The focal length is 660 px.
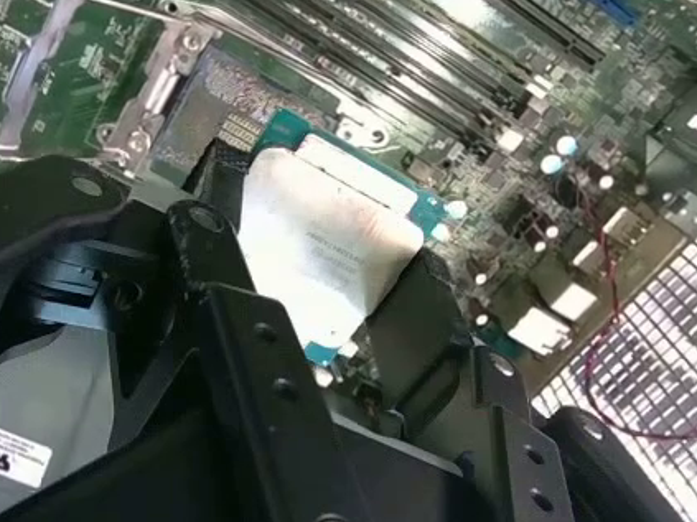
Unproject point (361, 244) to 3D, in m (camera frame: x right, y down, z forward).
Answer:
(0.003, -0.004, 0.148)

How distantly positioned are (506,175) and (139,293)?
0.21 metres

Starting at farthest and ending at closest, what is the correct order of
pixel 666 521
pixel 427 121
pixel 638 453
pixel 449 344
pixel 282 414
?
pixel 427 121
pixel 638 453
pixel 449 344
pixel 666 521
pixel 282 414

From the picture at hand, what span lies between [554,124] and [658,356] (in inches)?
3.88

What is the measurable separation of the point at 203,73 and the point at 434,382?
0.17 metres

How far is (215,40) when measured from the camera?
0.24m

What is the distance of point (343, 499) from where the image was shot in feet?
0.23

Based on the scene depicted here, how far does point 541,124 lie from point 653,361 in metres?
0.10

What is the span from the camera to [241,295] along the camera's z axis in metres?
0.09

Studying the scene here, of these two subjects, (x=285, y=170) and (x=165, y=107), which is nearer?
(x=285, y=170)

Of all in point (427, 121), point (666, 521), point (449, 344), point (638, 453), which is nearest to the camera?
point (666, 521)

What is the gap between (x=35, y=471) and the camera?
0.19 meters

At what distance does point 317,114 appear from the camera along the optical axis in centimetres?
25.9

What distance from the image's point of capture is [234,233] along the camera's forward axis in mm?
114

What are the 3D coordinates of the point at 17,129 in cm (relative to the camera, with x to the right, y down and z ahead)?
(-10.6, -4.2, 19.8)

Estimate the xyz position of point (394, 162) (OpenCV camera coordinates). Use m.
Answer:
(0.019, -0.041, 0.277)

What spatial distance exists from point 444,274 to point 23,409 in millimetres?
150

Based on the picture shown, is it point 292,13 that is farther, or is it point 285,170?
point 292,13

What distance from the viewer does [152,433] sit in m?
0.07

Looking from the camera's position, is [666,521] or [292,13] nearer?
[666,521]

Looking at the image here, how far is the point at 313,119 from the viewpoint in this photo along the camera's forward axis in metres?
0.26

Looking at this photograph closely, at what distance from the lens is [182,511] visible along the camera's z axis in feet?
0.22
